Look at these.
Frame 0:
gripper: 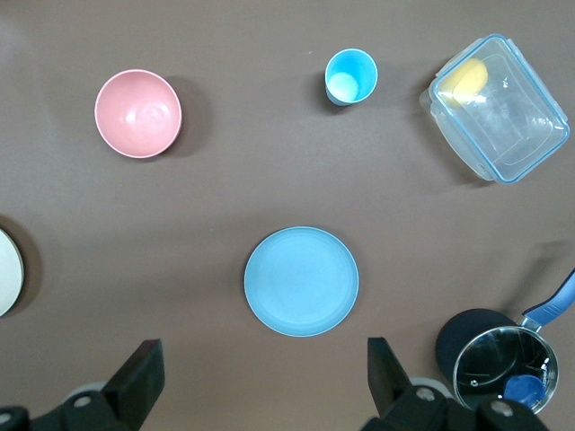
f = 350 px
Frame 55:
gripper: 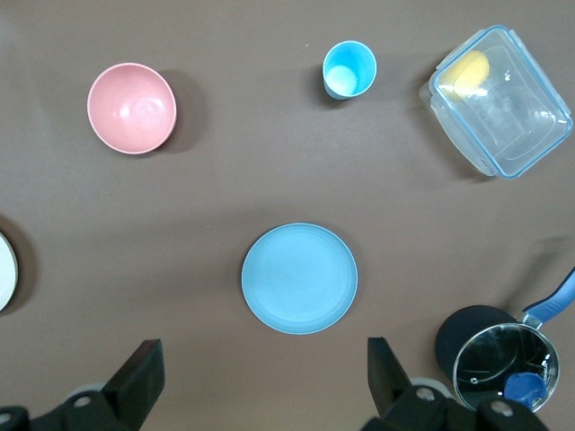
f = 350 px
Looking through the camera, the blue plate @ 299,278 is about 61.5 cm away.
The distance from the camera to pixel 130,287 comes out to 62.0 cm.
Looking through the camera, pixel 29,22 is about 55.5 cm away.
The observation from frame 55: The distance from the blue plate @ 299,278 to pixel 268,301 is 6.9 cm.
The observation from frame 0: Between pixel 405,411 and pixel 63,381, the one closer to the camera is pixel 405,411.
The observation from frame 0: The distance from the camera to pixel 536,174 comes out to 59.9 cm.
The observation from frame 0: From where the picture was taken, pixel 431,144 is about 59.3 cm away.
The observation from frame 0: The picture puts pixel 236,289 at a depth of 62.7 cm.
